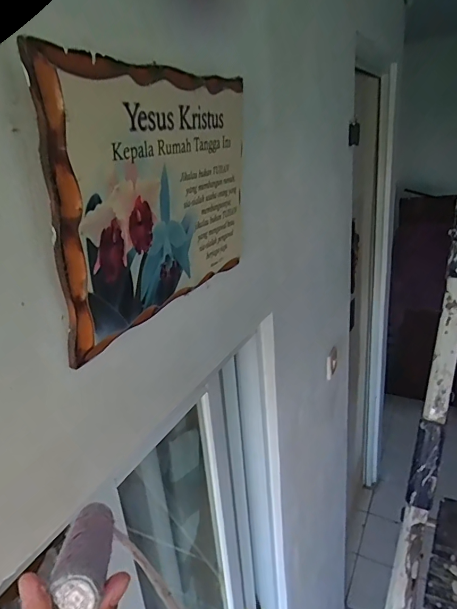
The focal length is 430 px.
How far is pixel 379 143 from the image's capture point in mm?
2094

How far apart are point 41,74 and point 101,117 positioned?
0.178 ft

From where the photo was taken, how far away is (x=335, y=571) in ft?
6.857

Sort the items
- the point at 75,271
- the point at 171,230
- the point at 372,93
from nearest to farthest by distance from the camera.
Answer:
the point at 75,271 → the point at 171,230 → the point at 372,93

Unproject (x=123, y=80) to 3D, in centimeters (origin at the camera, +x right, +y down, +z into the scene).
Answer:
(-8.5, -18.1, 34.4)

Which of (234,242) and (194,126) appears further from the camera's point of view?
(234,242)

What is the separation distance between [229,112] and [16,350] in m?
0.361

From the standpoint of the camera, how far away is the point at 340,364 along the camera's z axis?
1.680 m

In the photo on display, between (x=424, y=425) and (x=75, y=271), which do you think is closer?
(x=75, y=271)

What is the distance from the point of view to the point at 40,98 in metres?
0.288

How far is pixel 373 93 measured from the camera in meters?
1.897

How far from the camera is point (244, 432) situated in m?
0.936

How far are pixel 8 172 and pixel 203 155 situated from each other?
227 mm

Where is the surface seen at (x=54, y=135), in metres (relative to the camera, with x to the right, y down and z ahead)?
(-0.123, -0.119, 0.300)

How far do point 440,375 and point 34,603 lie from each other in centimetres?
43.1

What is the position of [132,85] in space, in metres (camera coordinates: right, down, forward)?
(-0.080, -0.182, 0.355)

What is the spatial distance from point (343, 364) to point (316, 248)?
2.222ft

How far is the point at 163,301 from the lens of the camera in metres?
0.465

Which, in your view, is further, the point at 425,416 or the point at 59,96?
the point at 425,416

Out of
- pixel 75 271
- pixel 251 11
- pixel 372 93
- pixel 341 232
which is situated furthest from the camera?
pixel 372 93

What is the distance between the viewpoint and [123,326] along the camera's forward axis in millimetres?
401

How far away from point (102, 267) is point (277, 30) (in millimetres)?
586

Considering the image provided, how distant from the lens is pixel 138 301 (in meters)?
0.419
